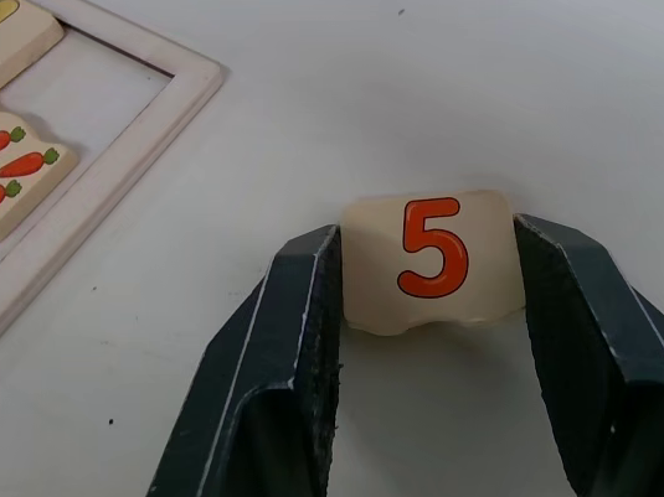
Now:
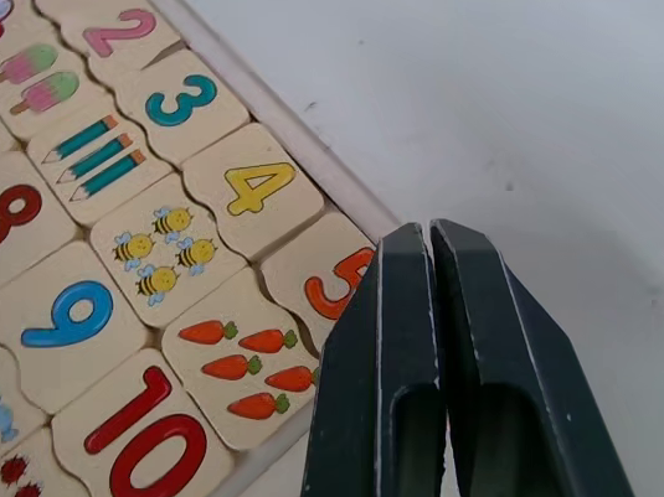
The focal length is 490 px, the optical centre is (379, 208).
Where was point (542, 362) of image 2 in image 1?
on the gripper
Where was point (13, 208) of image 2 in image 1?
out of view
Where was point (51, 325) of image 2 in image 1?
out of view
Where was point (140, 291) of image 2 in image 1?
out of view
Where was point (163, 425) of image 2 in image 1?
out of view
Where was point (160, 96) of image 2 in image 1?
out of view
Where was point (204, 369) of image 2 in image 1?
out of view
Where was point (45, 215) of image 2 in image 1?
out of view
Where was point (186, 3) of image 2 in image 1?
out of view
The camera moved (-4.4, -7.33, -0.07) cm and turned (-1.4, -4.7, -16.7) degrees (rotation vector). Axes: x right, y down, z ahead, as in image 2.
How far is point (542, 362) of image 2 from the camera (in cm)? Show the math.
Same point in image 1: it moves with the camera, so can't triangulate
Estimated depth ~ 6.2 cm
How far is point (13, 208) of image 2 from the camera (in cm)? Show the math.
Same point in image 1: out of view, so can't triangulate
Estimated depth ~ 12.8 cm
